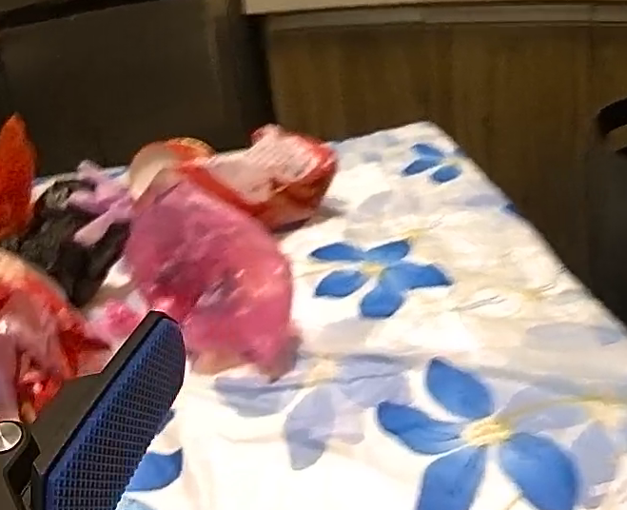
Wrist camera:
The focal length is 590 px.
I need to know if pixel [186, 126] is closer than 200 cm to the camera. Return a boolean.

true

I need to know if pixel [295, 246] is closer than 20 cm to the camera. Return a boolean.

false

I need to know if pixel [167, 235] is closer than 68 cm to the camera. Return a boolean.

true

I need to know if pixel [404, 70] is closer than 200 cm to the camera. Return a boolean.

true

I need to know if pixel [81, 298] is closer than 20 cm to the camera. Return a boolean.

false

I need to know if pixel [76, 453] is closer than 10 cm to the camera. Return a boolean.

true

